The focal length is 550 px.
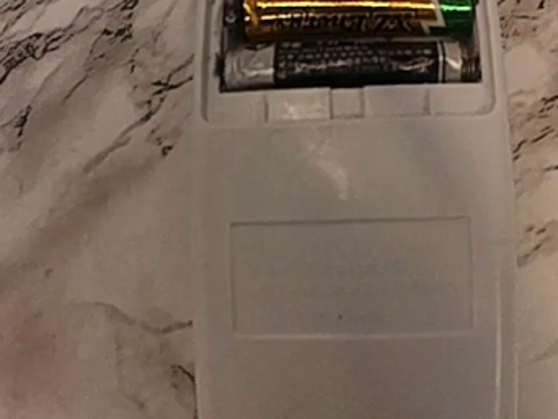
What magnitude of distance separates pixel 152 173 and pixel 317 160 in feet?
0.149

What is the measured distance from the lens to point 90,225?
0.398 ft

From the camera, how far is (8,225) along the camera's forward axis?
128 mm

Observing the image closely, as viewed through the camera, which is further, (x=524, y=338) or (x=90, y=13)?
(x=90, y=13)

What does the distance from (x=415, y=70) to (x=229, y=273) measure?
0.151ft

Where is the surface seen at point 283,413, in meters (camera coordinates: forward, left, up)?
(0.084, 0.000, -0.032)

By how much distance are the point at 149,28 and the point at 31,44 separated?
3.7 cm

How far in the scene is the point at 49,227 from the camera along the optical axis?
0.408 ft

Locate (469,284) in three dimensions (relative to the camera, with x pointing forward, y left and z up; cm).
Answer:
(8.1, -2.9, -1.2)

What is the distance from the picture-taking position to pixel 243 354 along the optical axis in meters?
0.086

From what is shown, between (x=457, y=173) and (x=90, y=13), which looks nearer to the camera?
(x=457, y=173)

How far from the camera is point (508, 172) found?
8.3 centimetres

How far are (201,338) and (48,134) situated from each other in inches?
2.78

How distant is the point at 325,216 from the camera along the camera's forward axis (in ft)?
0.284

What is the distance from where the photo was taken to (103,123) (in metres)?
0.123

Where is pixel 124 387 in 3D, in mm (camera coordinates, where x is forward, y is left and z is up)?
(115, 35, -39)

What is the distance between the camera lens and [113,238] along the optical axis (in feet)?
0.391

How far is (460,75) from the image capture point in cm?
8.9

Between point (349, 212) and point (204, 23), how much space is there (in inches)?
1.77

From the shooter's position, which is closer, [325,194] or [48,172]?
[325,194]

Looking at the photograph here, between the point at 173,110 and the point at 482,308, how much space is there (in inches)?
3.01
